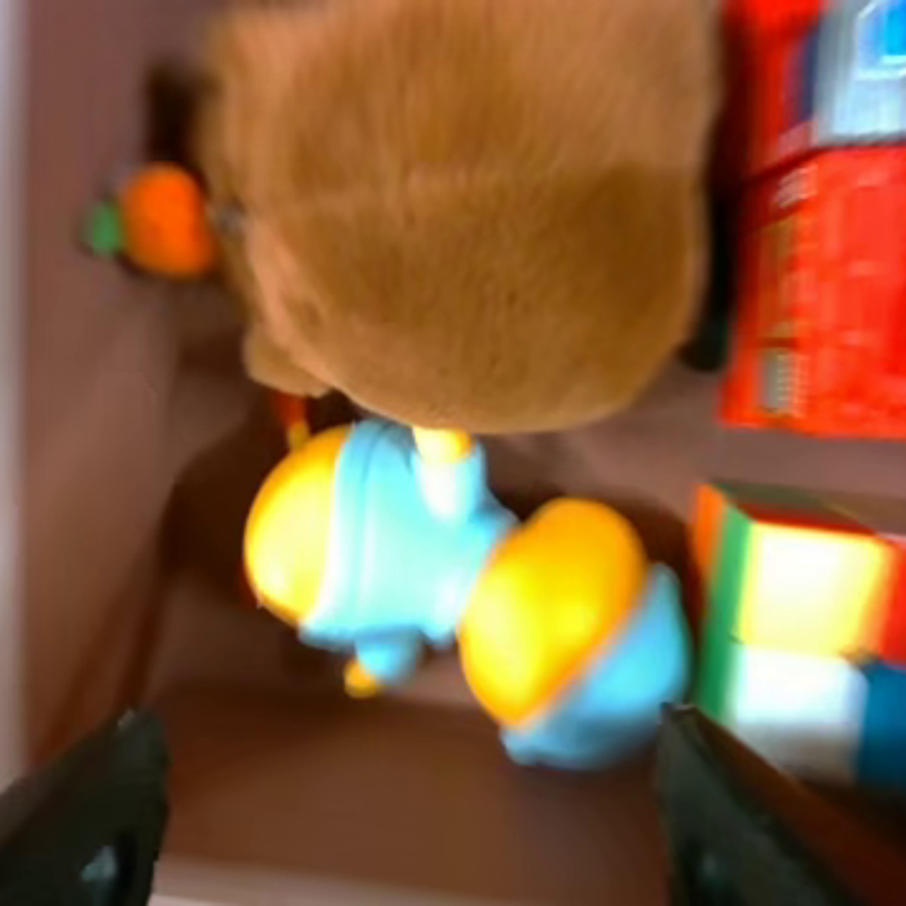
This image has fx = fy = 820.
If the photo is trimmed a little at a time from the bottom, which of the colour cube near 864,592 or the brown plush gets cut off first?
The colour cube
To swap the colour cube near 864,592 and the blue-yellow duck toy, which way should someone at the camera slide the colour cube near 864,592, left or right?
Left
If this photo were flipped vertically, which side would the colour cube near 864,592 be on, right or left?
Right
